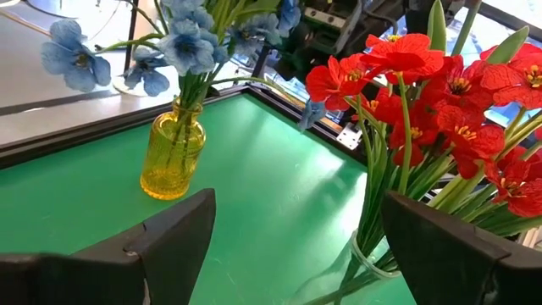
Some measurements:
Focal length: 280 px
Distance of the yellow vase located at column 178, row 132 from the lens? Reply in plain English. The z-distance from the camera to the yellow vase located at column 178, row 132 is 31.4 cm.
Is the green leaf located at column 503, row 54 or is the green stem located at column 405, row 169 the farther one from the camera? Reply in plain English. Of the pair the green leaf located at column 503, row 54 and the green stem located at column 405, row 169, the one farther out is the green stem.
Would a 8.3 cm slot accommodate the yellow vase located at column 178, row 132 widthwise? True or false? true
